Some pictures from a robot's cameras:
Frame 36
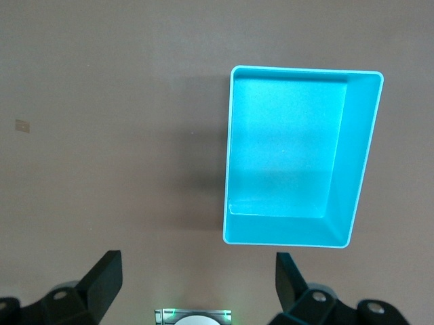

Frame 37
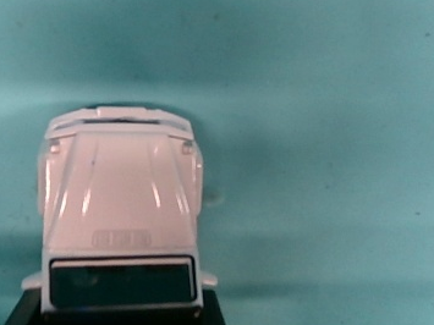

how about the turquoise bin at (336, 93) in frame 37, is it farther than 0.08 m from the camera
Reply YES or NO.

YES

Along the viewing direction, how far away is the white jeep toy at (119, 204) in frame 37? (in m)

around 0.140 m

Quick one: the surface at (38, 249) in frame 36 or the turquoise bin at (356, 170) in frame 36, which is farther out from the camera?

the surface at (38, 249) in frame 36

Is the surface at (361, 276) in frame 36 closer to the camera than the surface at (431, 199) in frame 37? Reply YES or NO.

NO

